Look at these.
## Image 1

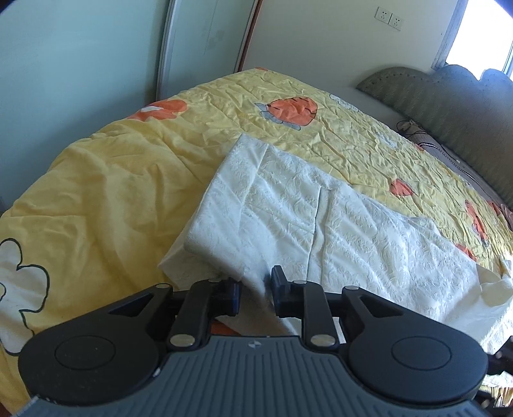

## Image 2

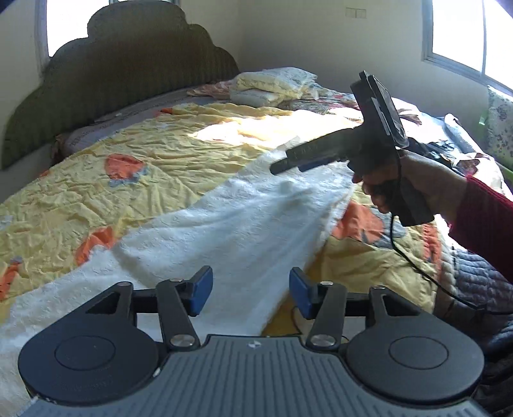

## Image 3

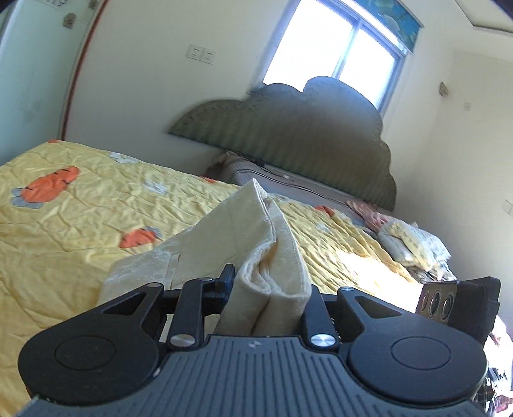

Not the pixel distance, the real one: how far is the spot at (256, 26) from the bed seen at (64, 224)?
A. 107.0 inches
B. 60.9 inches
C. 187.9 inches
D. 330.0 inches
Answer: B.
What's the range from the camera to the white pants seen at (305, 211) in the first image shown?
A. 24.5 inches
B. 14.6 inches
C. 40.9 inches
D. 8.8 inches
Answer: D.
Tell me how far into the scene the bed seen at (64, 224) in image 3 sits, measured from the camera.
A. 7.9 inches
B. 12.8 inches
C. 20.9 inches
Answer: B.
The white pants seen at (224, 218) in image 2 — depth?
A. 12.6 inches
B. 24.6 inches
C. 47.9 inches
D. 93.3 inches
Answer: A.
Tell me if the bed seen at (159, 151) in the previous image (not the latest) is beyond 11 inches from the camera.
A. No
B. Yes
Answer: B.
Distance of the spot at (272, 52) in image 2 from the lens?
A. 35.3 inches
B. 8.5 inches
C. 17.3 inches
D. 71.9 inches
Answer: D.
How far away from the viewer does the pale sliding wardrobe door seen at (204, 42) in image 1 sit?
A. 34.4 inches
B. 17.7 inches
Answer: A.
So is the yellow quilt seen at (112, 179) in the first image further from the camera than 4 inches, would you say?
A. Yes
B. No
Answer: A.
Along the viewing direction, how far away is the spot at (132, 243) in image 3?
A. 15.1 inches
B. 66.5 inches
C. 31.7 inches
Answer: A.
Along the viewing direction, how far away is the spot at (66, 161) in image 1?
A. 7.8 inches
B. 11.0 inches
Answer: A.
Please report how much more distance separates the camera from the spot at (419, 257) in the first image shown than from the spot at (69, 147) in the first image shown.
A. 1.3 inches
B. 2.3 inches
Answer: A.
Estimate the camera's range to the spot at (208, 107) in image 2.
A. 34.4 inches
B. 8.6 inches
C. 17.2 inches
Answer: A.
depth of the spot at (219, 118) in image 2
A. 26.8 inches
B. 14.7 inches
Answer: A.
